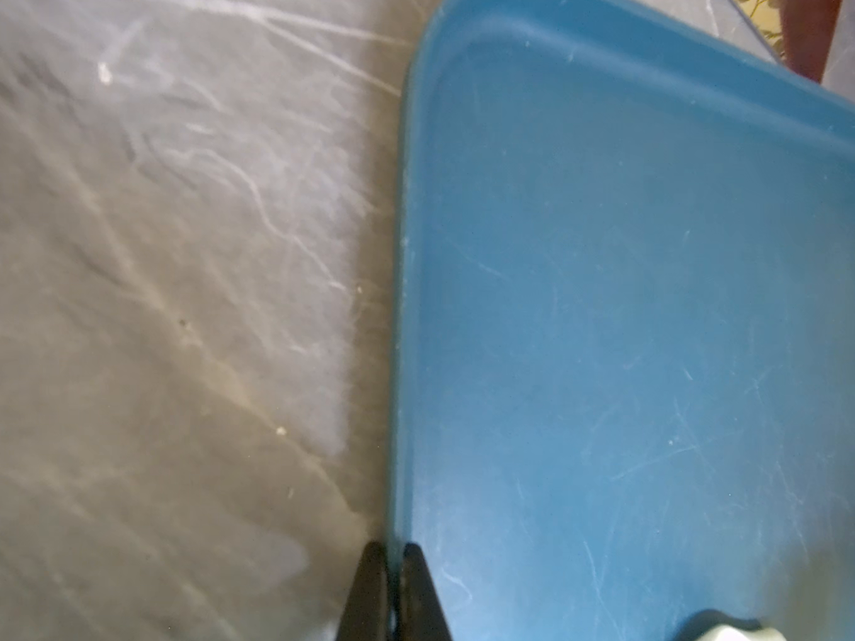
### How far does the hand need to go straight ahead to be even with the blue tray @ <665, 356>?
2 inches

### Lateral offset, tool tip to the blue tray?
3 inches to the right

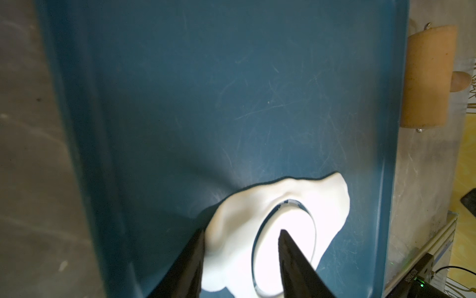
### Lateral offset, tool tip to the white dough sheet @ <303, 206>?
2 inches to the right

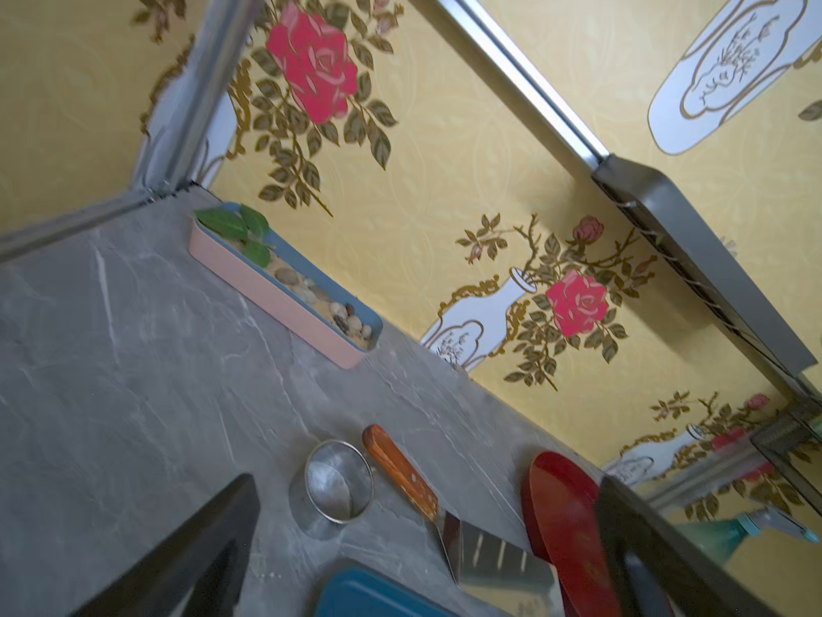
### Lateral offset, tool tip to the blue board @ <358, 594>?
2 inches to the left

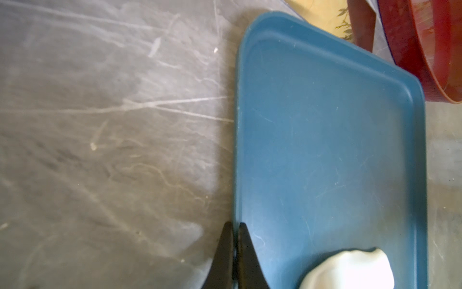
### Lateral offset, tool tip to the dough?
4 inches to the right

